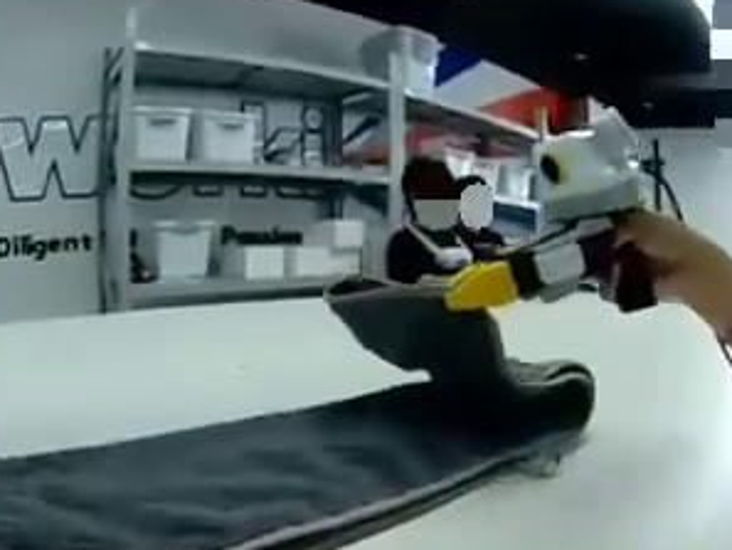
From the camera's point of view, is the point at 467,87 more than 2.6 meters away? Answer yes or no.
yes
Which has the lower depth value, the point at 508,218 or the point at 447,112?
point at 447,112
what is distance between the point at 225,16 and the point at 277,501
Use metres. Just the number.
3.28
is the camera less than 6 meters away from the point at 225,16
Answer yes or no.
yes
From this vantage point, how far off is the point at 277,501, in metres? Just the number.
0.27
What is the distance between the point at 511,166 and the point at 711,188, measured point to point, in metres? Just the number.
3.28
